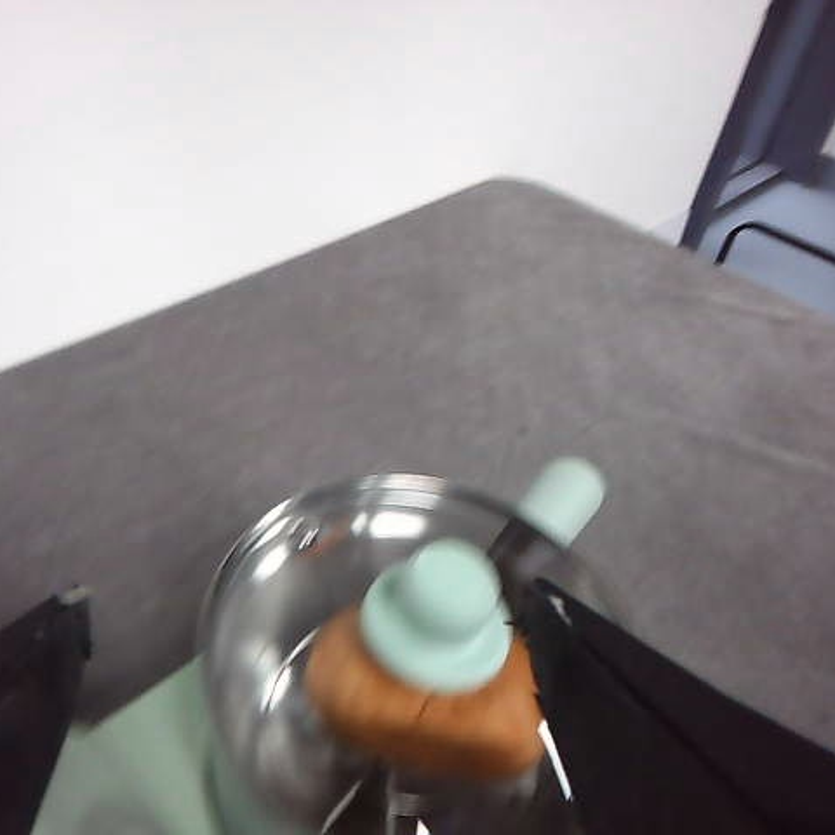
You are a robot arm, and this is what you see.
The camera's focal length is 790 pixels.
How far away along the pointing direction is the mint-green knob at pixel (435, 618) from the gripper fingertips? about 103 millimeters
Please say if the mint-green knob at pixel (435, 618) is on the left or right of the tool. right
